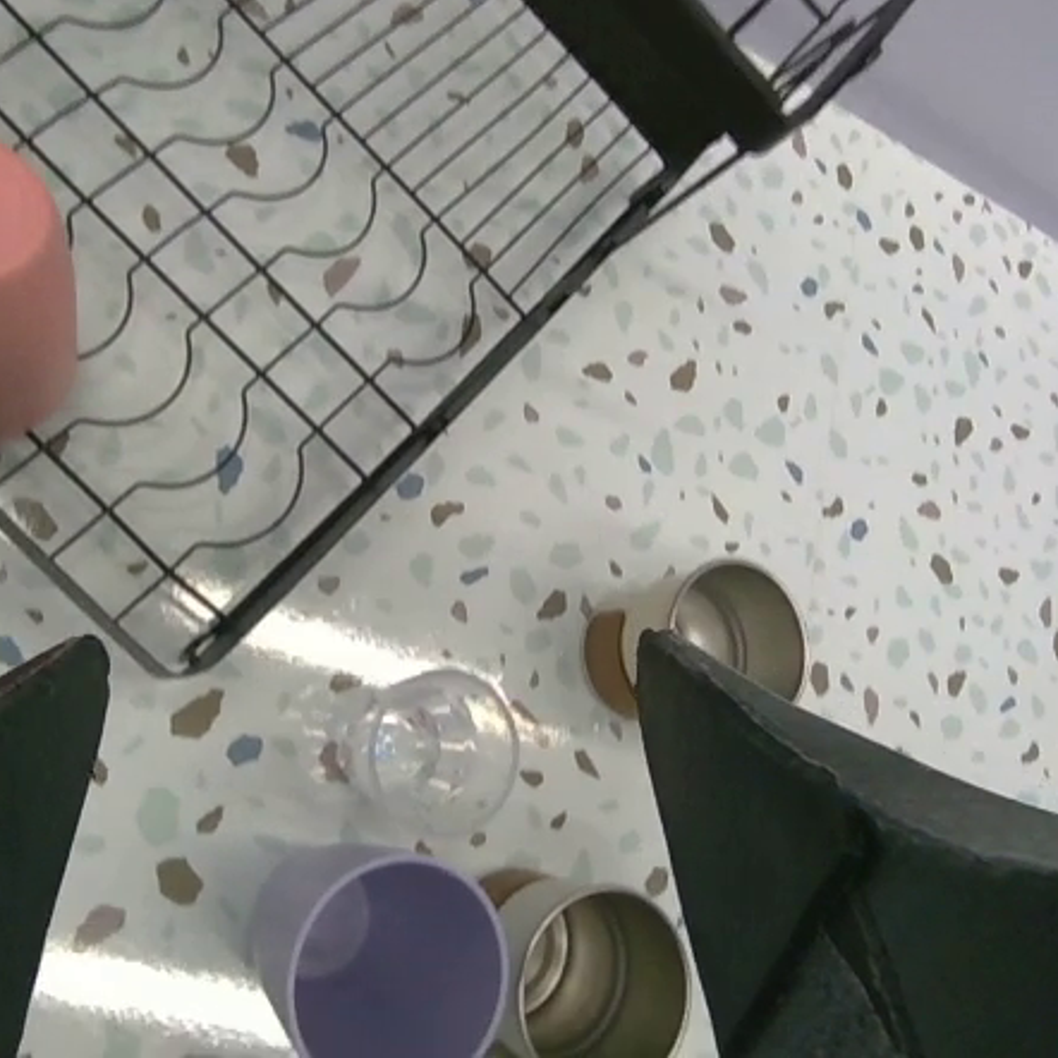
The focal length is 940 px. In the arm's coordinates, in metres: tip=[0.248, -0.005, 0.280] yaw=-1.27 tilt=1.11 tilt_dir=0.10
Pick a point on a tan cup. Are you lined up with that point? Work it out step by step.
Tan cup: at (731, 609)
Where the gripper would land if lowered vertically: (171, 683)
Error right in the image ≈ 0.264 m
Error up in the image ≈ 0.038 m
Image right, in the arm's axes = (cos(yaw), sin(yaw)) = (cos(-1.27), sin(-1.27)) = (0.296, -0.955)
Image up, in the arm's axes = (-sin(yaw), cos(yaw)) = (0.955, 0.296)
Move = error right × image right + error up × image up = 0.264 × (0.296, -0.955) + 0.038 × (0.955, 0.296) = (0.114, -0.241) m
New position = tip + move = (0.248, -0.005) + (0.114, -0.241) = (0.362, -0.246) m
Distance to move = √(0.114² + (-0.241)²) = 0.267 m
Lined up (within 0.02 m)? 0.267 ≥ 0.02, so no
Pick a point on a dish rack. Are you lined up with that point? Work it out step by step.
Dish rack: at (343, 142)
Where the gripper would land if lowered vertically: (171, 683)
Error right in the image ≈ 0.074 m
Error up in the image ≈ 0.276 m
Image right, in the arm's axes = (cos(yaw), sin(yaw)) = (cos(-1.27), sin(-1.27)) = (0.296, -0.955)
Image up, in the arm's axes = (-sin(yaw), cos(yaw)) = (0.955, 0.296)
Move = error right × image right + error up × image up = 0.074 × (0.296, -0.955) + 0.276 × (0.955, 0.296) = (0.285, 0.011) m
New position = tip + move = (0.248, -0.005) + (0.285, 0.011) = (0.533, 0.006) m
Distance to move = √(0.285² + 0.011²) = 0.285 m
Lined up (within 0.02 m)? 0.285 ≥ 0.02, so no
